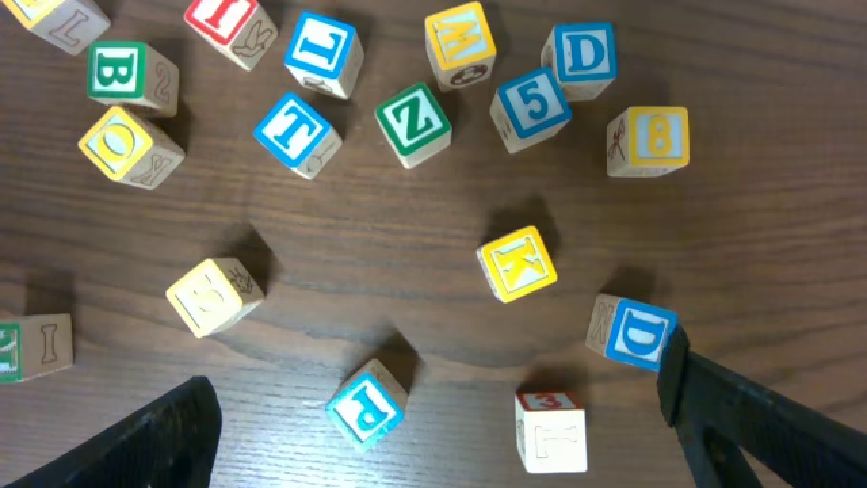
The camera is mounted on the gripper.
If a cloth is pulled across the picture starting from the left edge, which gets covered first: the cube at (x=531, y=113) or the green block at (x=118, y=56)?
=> The green block.
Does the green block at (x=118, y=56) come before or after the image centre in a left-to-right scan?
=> Before.
